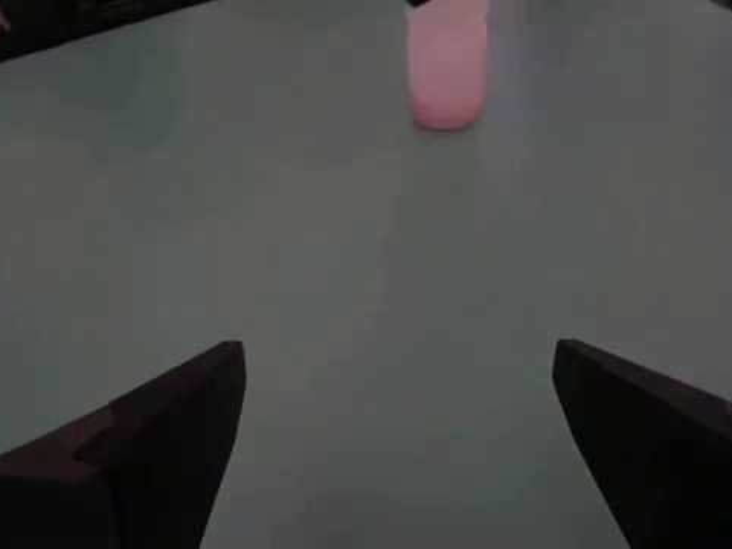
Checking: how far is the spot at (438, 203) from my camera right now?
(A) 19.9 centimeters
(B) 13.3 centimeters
A

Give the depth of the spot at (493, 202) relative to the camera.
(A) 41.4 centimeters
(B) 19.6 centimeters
B

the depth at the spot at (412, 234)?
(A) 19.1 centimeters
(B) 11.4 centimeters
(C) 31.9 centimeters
A

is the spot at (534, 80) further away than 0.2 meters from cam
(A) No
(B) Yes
B

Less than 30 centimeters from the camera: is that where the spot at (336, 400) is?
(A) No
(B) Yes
B

